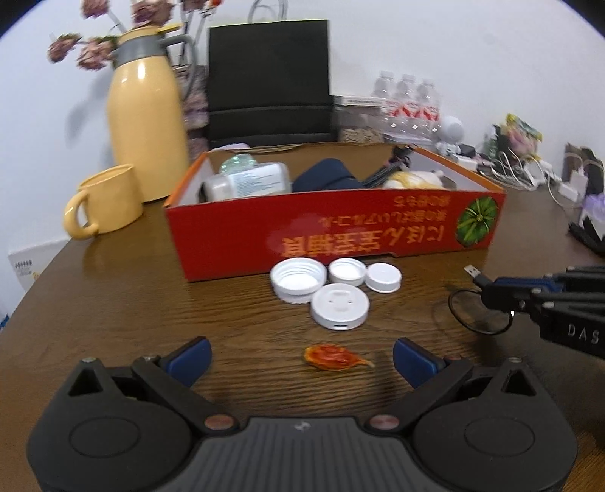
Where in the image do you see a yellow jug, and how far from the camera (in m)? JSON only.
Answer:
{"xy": [145, 121], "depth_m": 0.334}

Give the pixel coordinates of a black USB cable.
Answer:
(474, 274)

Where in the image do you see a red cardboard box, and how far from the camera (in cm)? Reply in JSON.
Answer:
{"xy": [340, 231], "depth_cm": 22.1}

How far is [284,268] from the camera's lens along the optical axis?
0.701 ft

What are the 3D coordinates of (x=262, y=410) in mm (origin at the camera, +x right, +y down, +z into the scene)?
(-22, 74, 137)

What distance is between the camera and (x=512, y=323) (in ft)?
0.583

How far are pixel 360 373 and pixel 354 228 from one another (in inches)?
4.56

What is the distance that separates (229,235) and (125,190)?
9.28 inches

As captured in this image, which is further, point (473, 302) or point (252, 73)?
point (252, 73)

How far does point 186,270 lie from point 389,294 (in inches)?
6.48

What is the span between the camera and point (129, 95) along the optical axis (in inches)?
11.87

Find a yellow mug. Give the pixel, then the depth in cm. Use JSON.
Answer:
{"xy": [104, 200], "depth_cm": 29.7}

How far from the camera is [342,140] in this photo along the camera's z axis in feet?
1.791

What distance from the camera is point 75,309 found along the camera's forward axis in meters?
0.198

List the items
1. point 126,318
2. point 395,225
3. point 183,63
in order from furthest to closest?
point 183,63, point 395,225, point 126,318

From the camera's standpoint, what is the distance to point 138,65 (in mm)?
289

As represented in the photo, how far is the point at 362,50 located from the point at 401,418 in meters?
0.749

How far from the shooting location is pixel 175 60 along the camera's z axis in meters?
0.418

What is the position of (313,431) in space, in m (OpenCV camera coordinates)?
(0.002, 0.036, 0.057)

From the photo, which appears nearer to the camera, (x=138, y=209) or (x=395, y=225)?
(x=395, y=225)

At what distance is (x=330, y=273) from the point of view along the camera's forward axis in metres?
0.223
